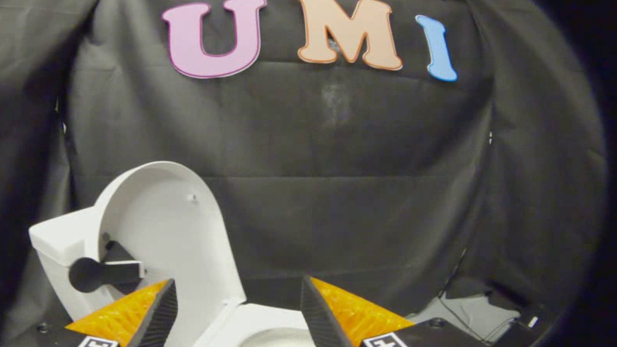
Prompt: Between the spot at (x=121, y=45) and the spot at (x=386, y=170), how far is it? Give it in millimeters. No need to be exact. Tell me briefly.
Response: Estimated: 945 millimetres.

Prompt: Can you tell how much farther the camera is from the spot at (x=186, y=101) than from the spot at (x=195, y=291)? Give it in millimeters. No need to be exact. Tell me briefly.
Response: Around 200 millimetres, I think.

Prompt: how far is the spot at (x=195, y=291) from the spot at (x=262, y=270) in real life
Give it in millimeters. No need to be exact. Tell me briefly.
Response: That's roughly 335 millimetres.

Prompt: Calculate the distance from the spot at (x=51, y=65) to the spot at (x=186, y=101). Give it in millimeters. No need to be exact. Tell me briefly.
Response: I'd say 458 millimetres.

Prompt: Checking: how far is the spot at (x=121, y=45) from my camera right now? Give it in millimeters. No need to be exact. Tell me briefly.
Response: Roughly 528 millimetres from the viewpoint.

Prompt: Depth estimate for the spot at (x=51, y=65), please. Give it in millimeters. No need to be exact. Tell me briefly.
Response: Around 361 millimetres.

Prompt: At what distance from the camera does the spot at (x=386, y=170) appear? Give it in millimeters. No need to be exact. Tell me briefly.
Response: Somewhere near 780 millimetres.

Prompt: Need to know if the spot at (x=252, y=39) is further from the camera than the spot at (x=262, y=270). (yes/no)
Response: No.

